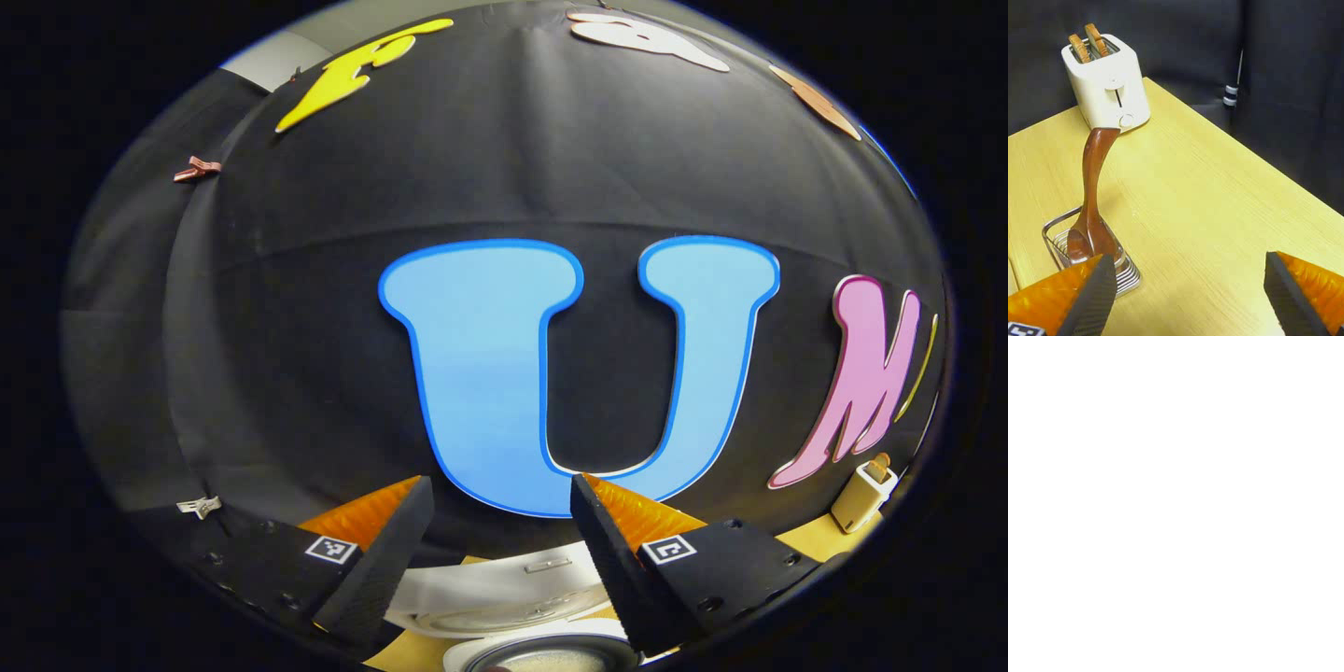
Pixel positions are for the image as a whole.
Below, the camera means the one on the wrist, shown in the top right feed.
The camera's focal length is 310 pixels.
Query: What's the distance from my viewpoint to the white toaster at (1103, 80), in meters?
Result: 0.492 m
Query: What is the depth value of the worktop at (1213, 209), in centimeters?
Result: 43.0 cm
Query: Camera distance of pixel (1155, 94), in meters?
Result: 0.680 m
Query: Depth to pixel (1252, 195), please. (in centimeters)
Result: 44.0 cm
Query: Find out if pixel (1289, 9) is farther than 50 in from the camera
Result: Nope
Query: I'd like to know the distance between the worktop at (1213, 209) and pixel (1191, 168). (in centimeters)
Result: 10.3 cm
